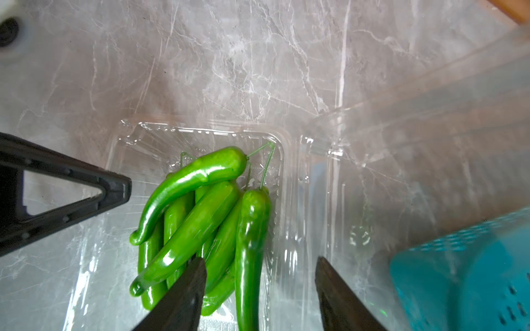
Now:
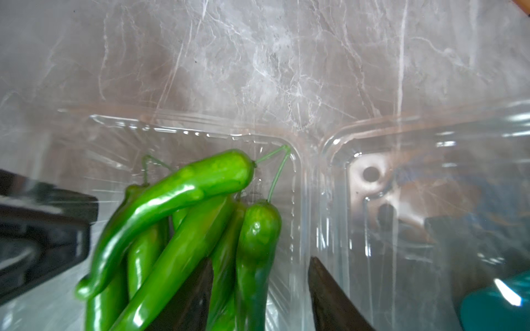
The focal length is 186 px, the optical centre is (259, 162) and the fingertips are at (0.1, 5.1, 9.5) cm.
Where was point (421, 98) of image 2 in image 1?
[361, 84]
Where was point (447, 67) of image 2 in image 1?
[387, 53]
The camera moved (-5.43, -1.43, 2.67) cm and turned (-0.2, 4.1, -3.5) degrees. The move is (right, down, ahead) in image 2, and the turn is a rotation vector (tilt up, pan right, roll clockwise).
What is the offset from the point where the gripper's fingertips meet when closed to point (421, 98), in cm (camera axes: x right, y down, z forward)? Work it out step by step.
In image 1: (361, 84)
Lens distortion: small
With the camera's turn undone = (361, 84) rotated by (0.2, -4.1, 3.5) degrees = (349, 92)
Shift in x = 349 - 421 = -72 px
Pixels from centre = 349 - 259 = 90 px
Depth = (focal length * move right - pixels from centre * move ahead) / shift = (186 * (-5.43) - 90 * 2.67) / (-72) = (-1009.98 - 240.3) / (-72) = -1250.28 / (-72) = 17.4 cm
Right of the camera ≈ 15.2 cm
Down from the camera ≈ -5.6 cm
From the fingertips = (right, down, depth) - fingertips = (15.2, -5.6, 17.4) - (0.1, 5.1, 9.5) = (15.1, -10.7, 7.9) cm
Would the fingertips close on that exact spot? no
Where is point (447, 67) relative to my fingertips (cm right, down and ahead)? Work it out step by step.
In image 1: (387, 53)
Lens distortion: small
With the camera's turn undone = (387, 53) rotated by (0.2, -4.1, 3.5) degrees = (375, 64)
Shift in x = 375 - 447 = -72 px
Pixels from centre = 375 - 259 = 116 px
Depth = (focal length * move right - pixels from centre * move ahead) / shift = (186 * (-5.43) - 116 * 2.67) / (-72) = (-1009.98 - 309.72) / (-72) = -1319.7 / (-72) = 18.3 cm
Right of the camera ≈ 18.6 cm
Down from the camera ≈ -8.8 cm
From the fingertips = (right, down, depth) - fingertips = (18.6, -8.8, 18.3) - (0.1, 5.1, 9.5) = (18.5, -13.9, 8.8) cm
Would the fingertips close on that exact spot? no
